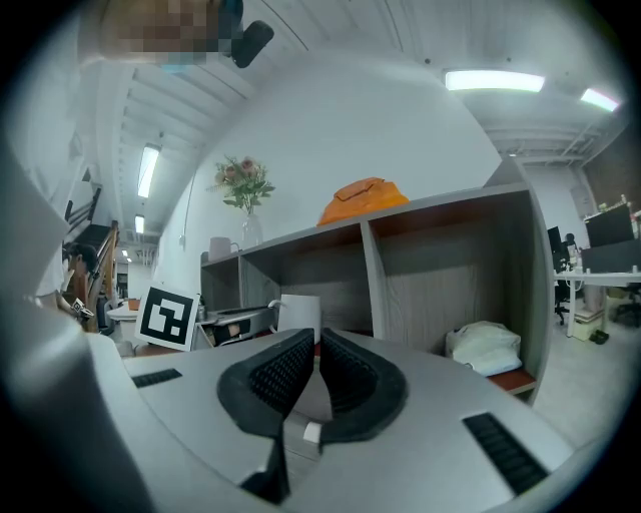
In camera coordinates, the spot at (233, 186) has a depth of 15.0 inches.
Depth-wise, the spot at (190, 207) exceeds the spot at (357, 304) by 32.8 inches.
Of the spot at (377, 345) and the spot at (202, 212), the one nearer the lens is the spot at (377, 345).
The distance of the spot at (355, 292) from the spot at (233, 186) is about 17.2 inches.
